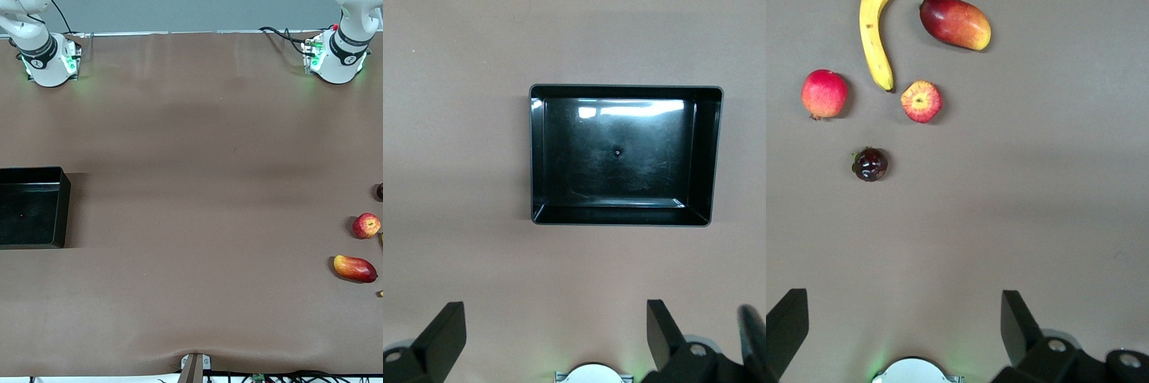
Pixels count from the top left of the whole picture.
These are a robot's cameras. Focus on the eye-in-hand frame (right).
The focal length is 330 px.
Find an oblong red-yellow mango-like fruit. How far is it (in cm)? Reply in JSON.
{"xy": [956, 22], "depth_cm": 50.6}
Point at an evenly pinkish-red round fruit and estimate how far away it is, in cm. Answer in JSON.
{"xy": [824, 94], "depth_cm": 53.5}
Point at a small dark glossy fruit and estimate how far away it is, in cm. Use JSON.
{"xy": [869, 165], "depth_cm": 57.4}
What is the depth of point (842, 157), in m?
0.625
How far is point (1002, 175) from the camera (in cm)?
61.1
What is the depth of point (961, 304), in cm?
68.0
